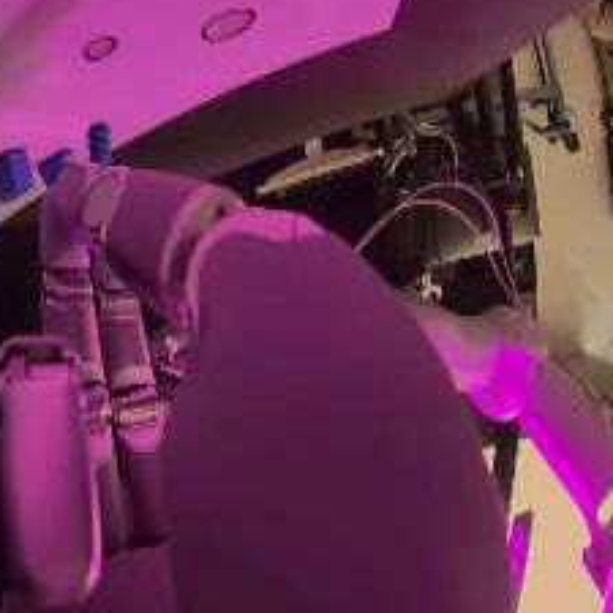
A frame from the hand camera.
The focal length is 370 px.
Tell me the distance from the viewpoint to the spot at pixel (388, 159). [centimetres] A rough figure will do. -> 138
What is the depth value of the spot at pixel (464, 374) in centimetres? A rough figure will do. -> 46
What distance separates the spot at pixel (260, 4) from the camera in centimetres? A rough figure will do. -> 13
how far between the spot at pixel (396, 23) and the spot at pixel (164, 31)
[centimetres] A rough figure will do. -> 16
